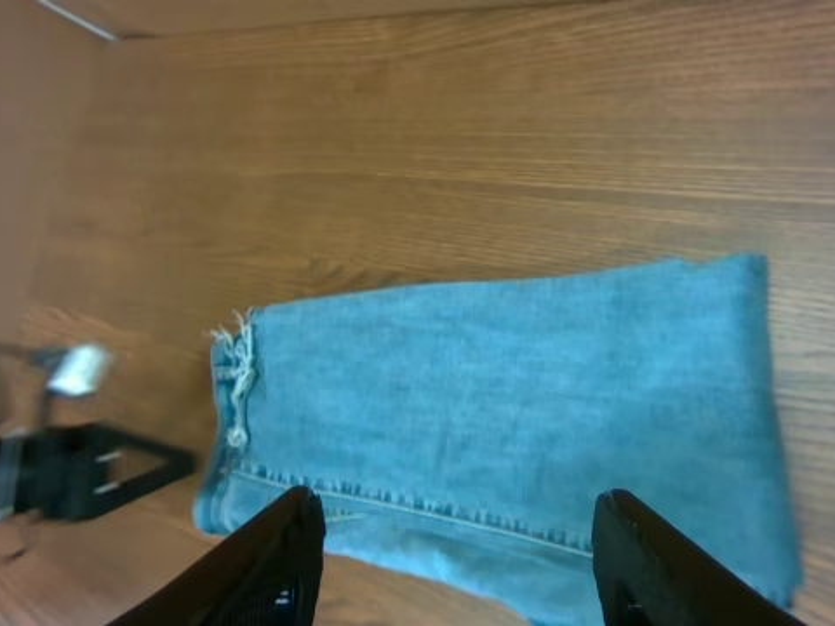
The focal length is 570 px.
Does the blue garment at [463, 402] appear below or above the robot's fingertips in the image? above
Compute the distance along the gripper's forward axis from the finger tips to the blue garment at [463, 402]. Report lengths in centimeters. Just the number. 30.2
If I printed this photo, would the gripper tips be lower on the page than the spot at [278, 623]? no
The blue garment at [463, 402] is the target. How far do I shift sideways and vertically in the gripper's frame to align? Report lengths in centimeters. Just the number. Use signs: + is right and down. [0.4, 17.9]
